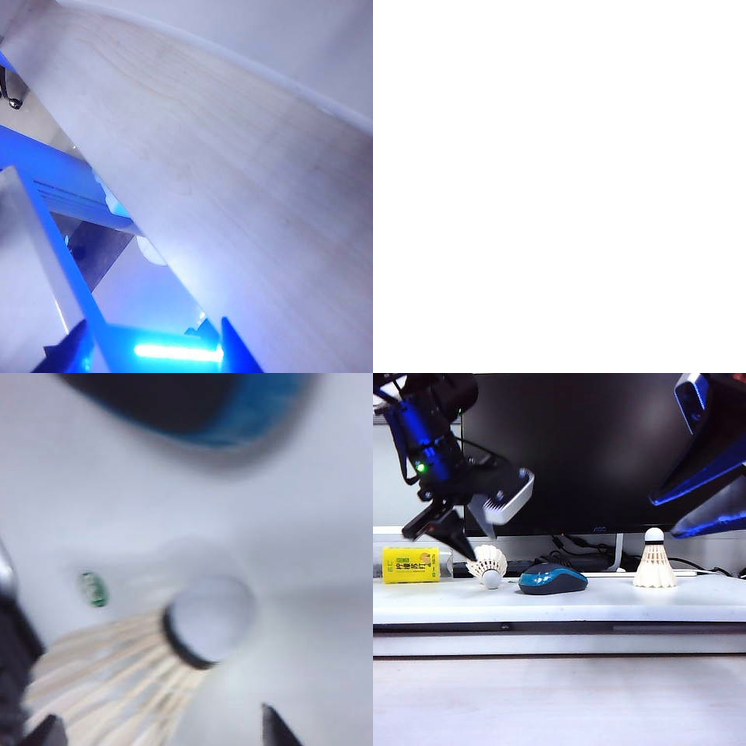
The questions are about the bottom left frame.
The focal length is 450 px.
**How far does the point at (325, 690) lie from the point of view of this shot? No need to be exact.**
14 cm

**Tell me the distance from the viewpoint to the point at (243, 682). No need to be exact.**
17 cm

**Estimate the distance from the camera to the point at (237, 464). No need to be exact.**
12 cm

**which is deeper the point at (31, 745) or the point at (5, 405)**
the point at (5, 405)

**Estimate the real-world distance between the point at (5, 405) and the point at (137, 578). No need to be exact.**
9 cm

**Quick one: depth of the point at (137, 578)? No need to be exact.**
18 cm

**What distance is the point at (74, 554) from the camera at? No need to be exact.**
21 cm

**What is the Euclidean distance between the point at (31, 745) and the point at (243, 682)? No need to be exact.**
10 cm

